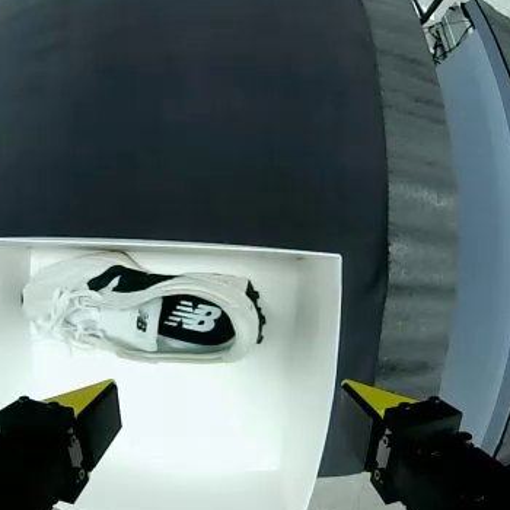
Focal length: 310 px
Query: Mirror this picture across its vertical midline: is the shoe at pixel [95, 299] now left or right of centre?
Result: right
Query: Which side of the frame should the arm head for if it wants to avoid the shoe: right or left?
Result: right
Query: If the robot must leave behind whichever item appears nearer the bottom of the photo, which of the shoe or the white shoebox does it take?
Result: the shoe
